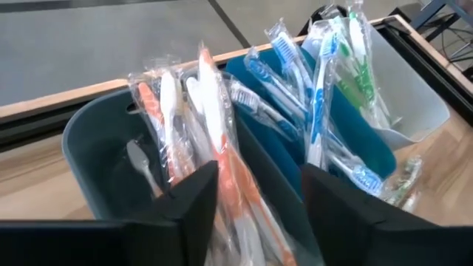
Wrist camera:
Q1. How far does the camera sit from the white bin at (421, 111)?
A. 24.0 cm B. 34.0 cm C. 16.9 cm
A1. B.

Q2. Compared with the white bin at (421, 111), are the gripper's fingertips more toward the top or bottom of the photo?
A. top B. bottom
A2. B.

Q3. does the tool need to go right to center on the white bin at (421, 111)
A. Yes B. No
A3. A.

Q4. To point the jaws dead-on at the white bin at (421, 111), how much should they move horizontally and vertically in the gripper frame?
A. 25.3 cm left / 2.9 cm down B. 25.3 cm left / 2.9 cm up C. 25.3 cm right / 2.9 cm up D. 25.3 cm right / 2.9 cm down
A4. D.

